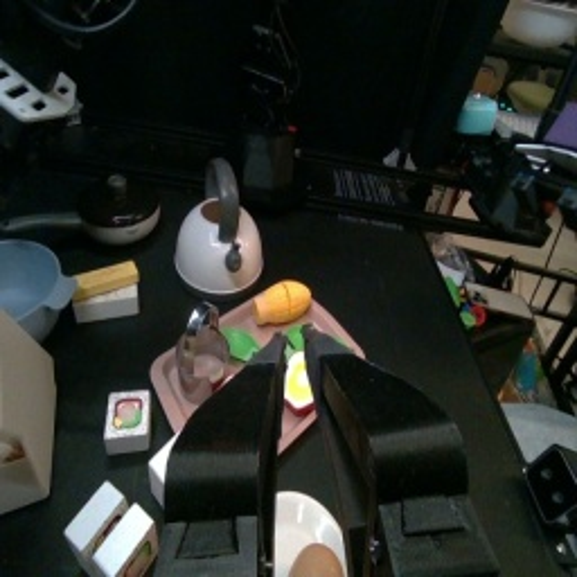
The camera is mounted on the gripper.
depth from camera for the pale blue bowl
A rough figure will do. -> 19 inches
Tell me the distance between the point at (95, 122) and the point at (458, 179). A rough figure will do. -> 34 inches
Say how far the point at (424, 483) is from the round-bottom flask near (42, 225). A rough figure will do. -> not in frame
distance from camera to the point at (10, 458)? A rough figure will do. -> 12 inches
